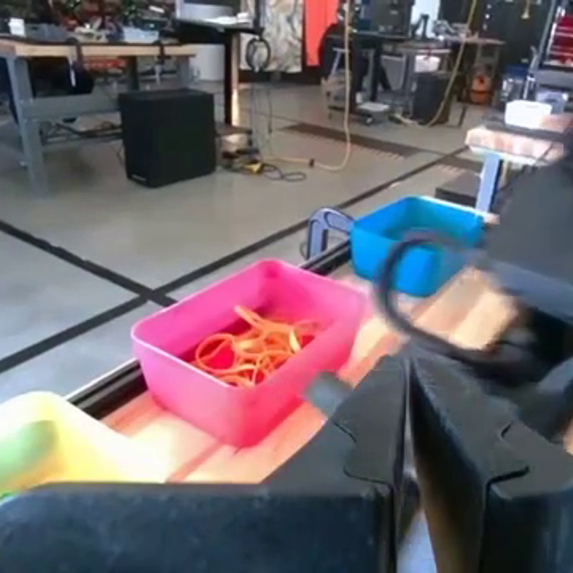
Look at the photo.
**Grasp planning: width of the pink basket at (237, 413)? Tell me briefly.**
About 20.2 cm, judging by the image.

**What depth does the camera see the blue basket at (428, 265) at? Answer in a sentence.**
That's 61.1 cm.

**Please report the distance between the lens and the pink basket at (237, 413). Tell me briefly.**
36.7 cm from the camera.

